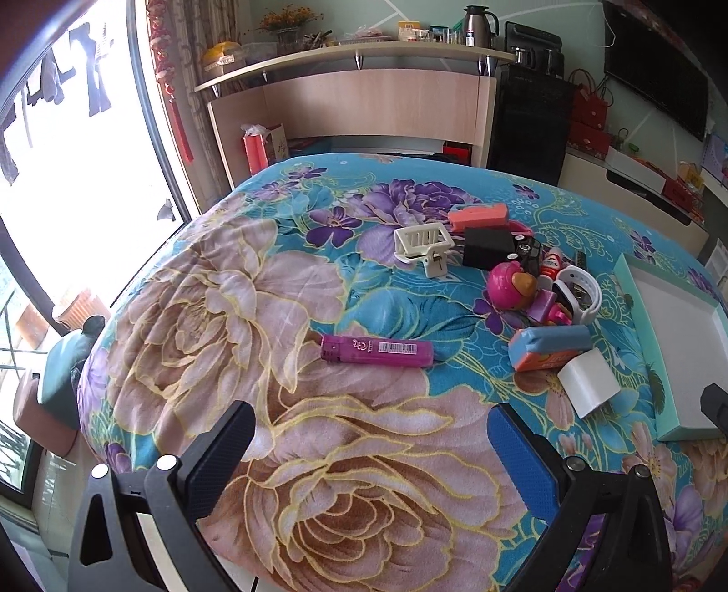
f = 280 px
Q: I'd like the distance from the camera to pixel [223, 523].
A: 12.6 cm.
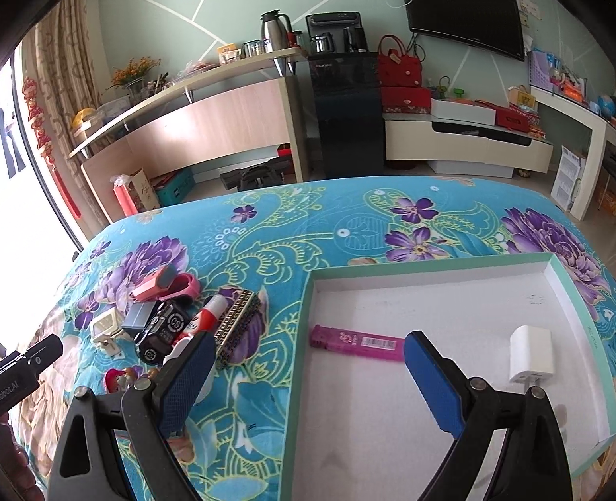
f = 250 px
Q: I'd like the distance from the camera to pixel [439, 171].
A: 125.3 cm.
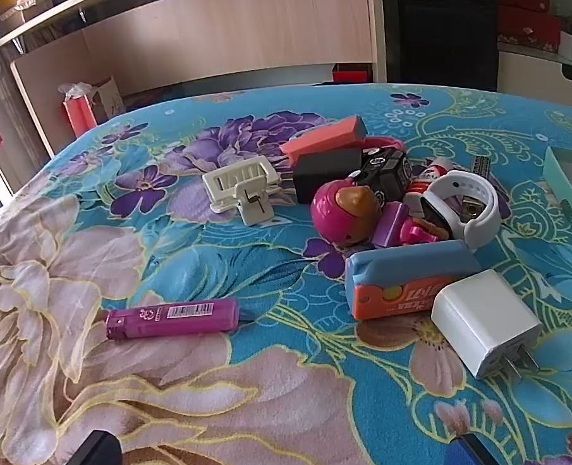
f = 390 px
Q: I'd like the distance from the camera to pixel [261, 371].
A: 17.6 cm.
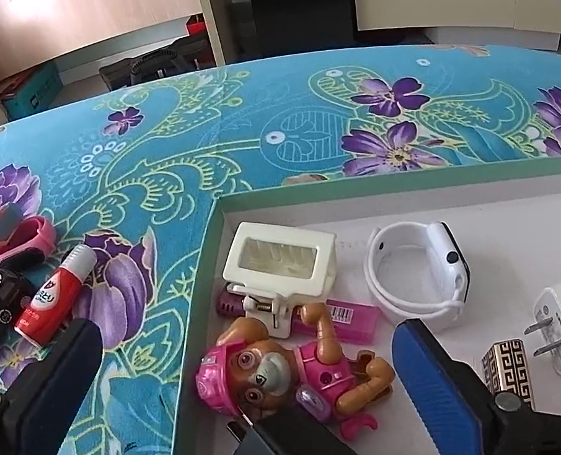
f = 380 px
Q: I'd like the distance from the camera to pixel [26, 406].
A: 6.1 cm.
